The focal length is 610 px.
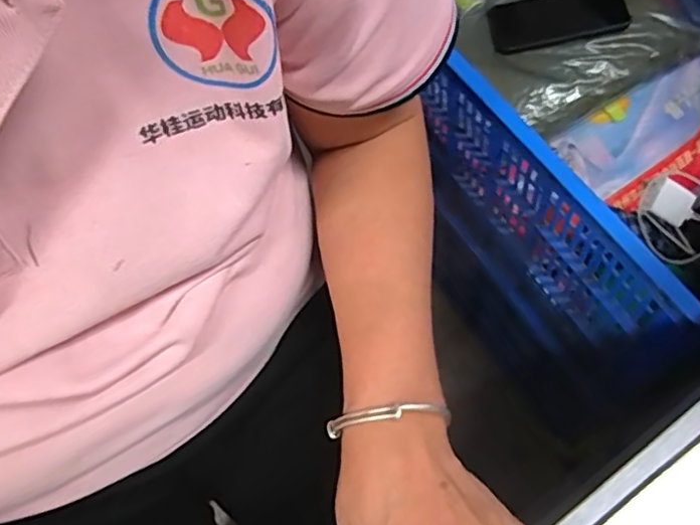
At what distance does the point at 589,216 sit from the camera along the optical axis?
53.2 centimetres

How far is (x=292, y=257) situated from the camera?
380 millimetres

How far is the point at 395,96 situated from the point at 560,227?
1.191 feet

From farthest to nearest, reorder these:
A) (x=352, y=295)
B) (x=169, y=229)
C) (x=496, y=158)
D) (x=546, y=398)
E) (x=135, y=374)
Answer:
(x=546, y=398) > (x=496, y=158) > (x=352, y=295) > (x=135, y=374) > (x=169, y=229)

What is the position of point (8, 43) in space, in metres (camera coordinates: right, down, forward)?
(-0.095, -0.062, 0.184)

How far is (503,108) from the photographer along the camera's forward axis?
57.9cm

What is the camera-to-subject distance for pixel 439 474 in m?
0.291

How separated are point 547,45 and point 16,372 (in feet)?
2.254

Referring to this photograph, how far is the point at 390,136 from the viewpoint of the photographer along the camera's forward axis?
382 millimetres

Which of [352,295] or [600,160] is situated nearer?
[352,295]

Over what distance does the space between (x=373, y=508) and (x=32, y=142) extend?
0.204 m

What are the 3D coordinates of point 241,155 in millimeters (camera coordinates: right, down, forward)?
(-44, -45, 262)

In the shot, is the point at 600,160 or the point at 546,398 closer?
the point at 600,160

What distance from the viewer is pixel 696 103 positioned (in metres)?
0.737

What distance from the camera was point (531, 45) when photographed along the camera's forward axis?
75.4 centimetres

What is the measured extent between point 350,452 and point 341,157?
0.592 ft

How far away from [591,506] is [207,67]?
10.57 inches

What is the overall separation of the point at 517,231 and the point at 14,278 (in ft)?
1.907

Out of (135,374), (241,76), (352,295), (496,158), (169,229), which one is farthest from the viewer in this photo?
(496,158)

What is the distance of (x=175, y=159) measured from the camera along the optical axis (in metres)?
0.254

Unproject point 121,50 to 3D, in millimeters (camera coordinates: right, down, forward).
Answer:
(-79, -74, 224)

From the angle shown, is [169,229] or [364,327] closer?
[169,229]

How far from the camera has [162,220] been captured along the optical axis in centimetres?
26.4
